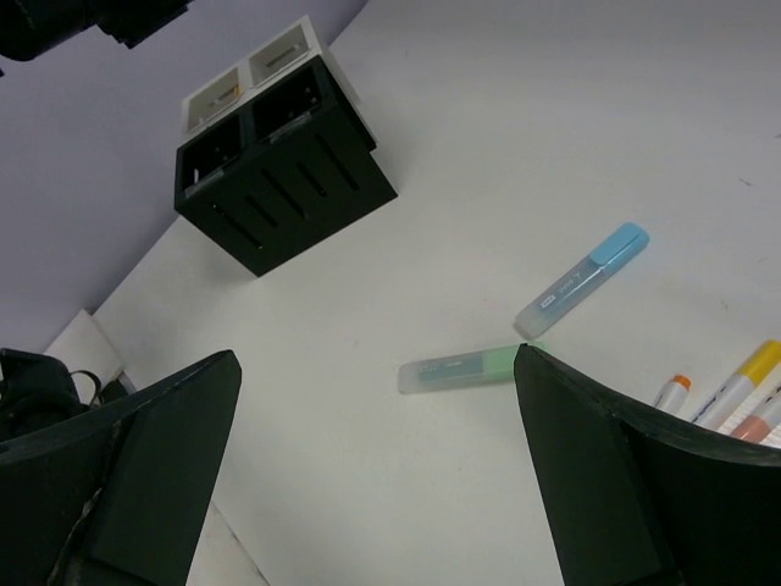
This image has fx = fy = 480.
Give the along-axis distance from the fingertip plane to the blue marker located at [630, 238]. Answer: About 17.9 centimeters, forward only.
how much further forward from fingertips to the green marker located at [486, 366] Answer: Looks like 10.8 centimeters.
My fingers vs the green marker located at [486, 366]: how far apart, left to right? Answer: Best guess: 7.5 centimeters to the right.
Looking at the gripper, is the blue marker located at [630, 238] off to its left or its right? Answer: Right, I think.
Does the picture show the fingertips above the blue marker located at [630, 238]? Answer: No.
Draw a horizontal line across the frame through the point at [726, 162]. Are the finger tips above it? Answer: No.
